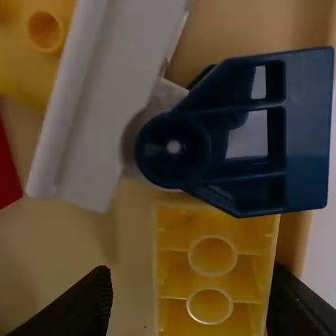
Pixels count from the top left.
You point straight at the white block at <104, 95> after moving 1.5 centimeters to the left and 6.4 centimeters up.
Right now, the yellow block at <213, 279> is 1.8 centimeters from the gripper tips.
